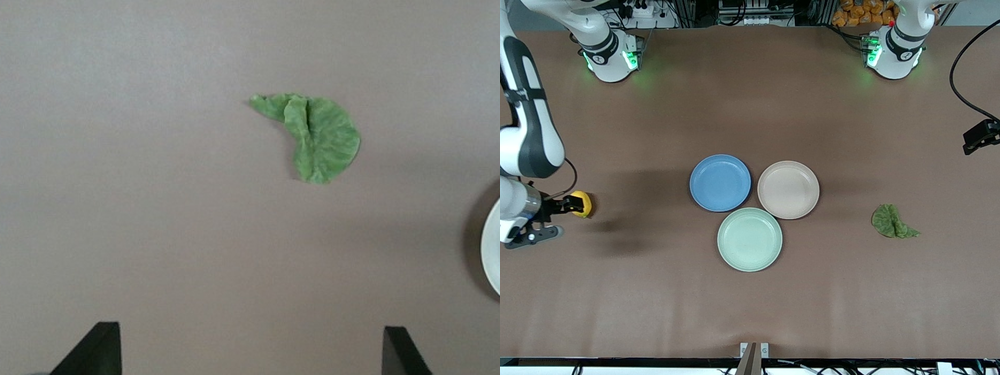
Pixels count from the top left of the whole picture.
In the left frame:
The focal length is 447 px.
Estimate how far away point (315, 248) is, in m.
0.594
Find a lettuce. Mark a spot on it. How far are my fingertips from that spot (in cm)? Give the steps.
Where the fingertips would meet: pixel (252, 348), depth: about 16.4 cm
Lettuce: pixel (314, 136), depth: about 56.2 cm
Forward = object depth - fingertip depth = 56.2 - 16.4 = 39.8 cm
Right of the fingertips: about 5.3 cm
Down from the fingertips: about -11.7 cm
Total distance = sqrt(forward^2 + right^2 + down^2) = sqrt(39.8^2 + 5.3^2 + (-11.7)^2) = 41.8 cm
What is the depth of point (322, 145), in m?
0.564
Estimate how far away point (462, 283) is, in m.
0.598
